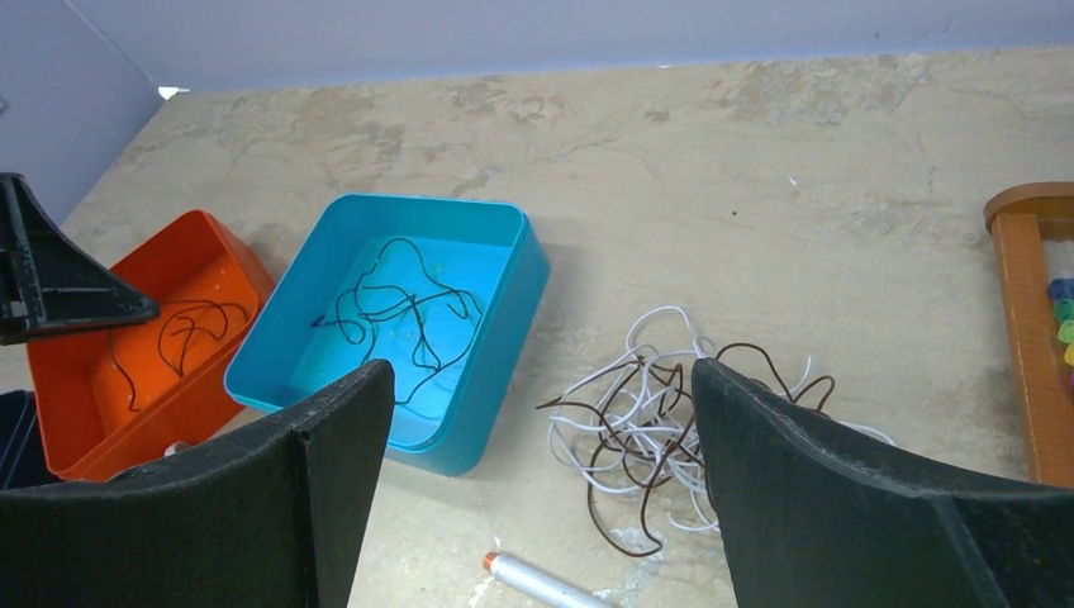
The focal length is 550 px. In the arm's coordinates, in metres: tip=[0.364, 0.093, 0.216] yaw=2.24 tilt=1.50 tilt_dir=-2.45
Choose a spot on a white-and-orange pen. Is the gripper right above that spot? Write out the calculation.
White-and-orange pen: pixel (519, 575)
Spot straight below the gripper: (646, 534)
Offset right in the image ≈ -0.072 m
Offset up in the image ≈ -0.020 m
Image right, in the arm's axes = (cos(yaw), sin(yaw)) = (cos(2.24), sin(2.24)) = (-0.620, 0.784)
Image up, in the arm's axes = (-sin(yaw), cos(yaw)) = (-0.784, -0.620)
Move = offset right * image right + offset up * image up = -0.072 * (-0.620, 0.784) + (-0.020) * (-0.784, -0.620) = (0.060, -0.044) m
New position = tip + move = (0.364, 0.093) + (0.060, -0.044) = (0.424, 0.049) m
Length of the move = sqrt(0.060^2 + (-0.044)^2) = 0.074 m
Lined up (within 0.02 m)? 0.074 >= 0.02, so no
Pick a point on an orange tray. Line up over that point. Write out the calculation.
Orange tray: pixel (1031, 209)
Spot straight below the gripper: (646, 534)
Offset right in the image ≈ 0.247 m
Offset up in the image ≈ 0.158 m
Image right, in the arm's axes = (cos(yaw), sin(yaw)) = (cos(2.24), sin(2.24)) = (-0.620, 0.784)
Image up, in the arm's axes = (-sin(yaw), cos(yaw)) = (-0.784, -0.620)
Move = offset right * image right + offset up * image up = 0.247 * (-0.620, 0.784) + 0.158 * (-0.784, -0.620) = (-0.277, 0.096) m
New position = tip + move = (0.364, 0.093) + (-0.277, 0.096) = (0.087, 0.189) m
Length of the move = sqrt((-0.277)^2 + 0.096^2) = 0.293 m
Lined up before moving (within 0.02 m)? 0.293 >= 0.02, so no
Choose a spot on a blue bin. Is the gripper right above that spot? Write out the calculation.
Blue bin: pixel (393, 246)
Spot straight below the gripper: (646, 534)
Offset right in the image ≈ -0.194 m
Offset up in the image ≈ 0.249 m
Image right, in the arm's axes = (cos(yaw), sin(yaw)) = (cos(2.24), sin(2.24)) = (-0.620, 0.784)
Image up, in the arm's axes = (-sin(yaw), cos(yaw)) = (-0.784, -0.620)
Move = offset right * image right + offset up * image up = -0.194 * (-0.620, 0.784) + 0.249 * (-0.784, -0.620) = (-0.075, -0.306) m
New position = tip + move = (0.364, 0.093) + (-0.075, -0.306) = (0.289, -0.213) m
Length of the move = sqrt((-0.075)^2 + (-0.306)^2) = 0.315 m
Lined up (within 0.02 m)? 0.315 >= 0.02, so no
